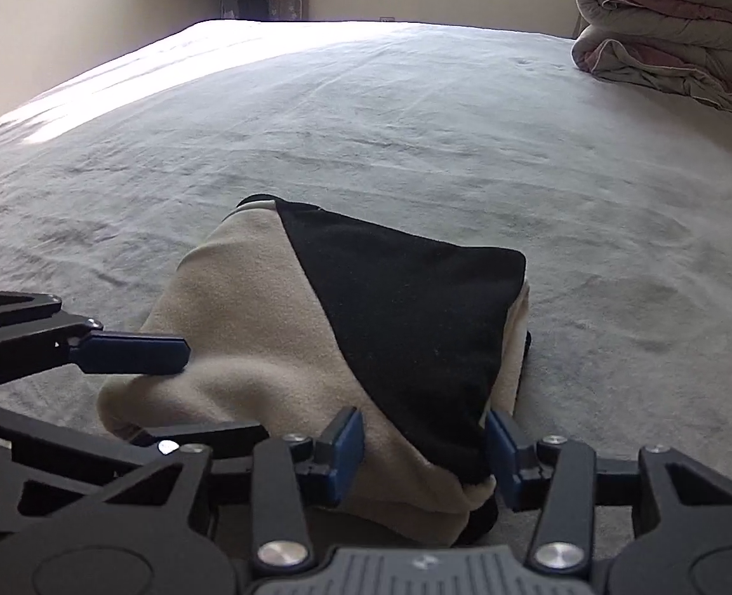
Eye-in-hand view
Estimate the distance between the camera and the spot at pixel (312, 256).
Answer: 251 mm
Assess if the spot at pixel (606, 8) is at a larger distance from the camera than the spot at pixel (282, 49).
Answer: no
Give me the direct distance from the spot at pixel (606, 8) to the spot at pixel (221, 314).
Answer: 908 mm
What is the depth value of the spot at pixel (221, 314)?
Answer: 223 mm
Could you estimate how far the spot at pixel (86, 292) is from the camera?
Answer: 311 mm
closer to camera: the spot at pixel (132, 82) or the spot at pixel (649, 197)?
Answer: the spot at pixel (649, 197)
